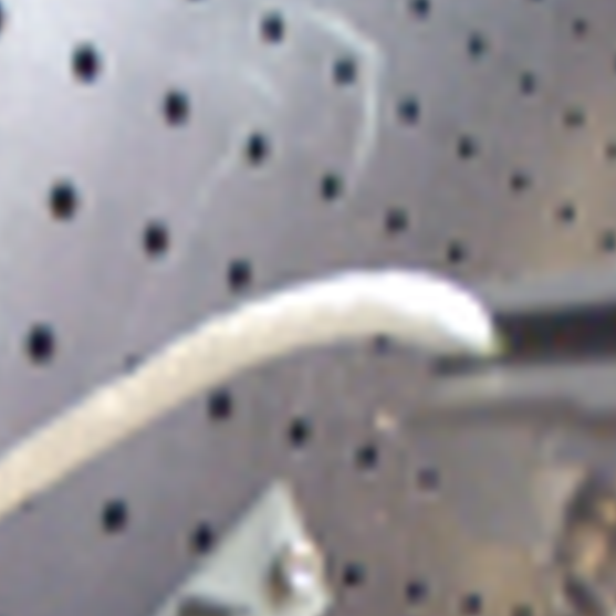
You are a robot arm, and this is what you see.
> depth check: the point at (318, 88) beyond the point at (78, 349)? (Y/N)
Y
> Along the viewing direction, how far away is the point at (245, 401)? Roughly is fine.
about 11 inches
> Do you think the point at (88, 381) or the point at (464, 193) is closer to the camera?
the point at (88, 381)
> From where this photo was taken, how far away is the point at (214, 485)? Roughly is fine.
about 10 inches
> What's the distance to the point at (308, 130) from the camera position? Roughly is fine.
about 11 inches
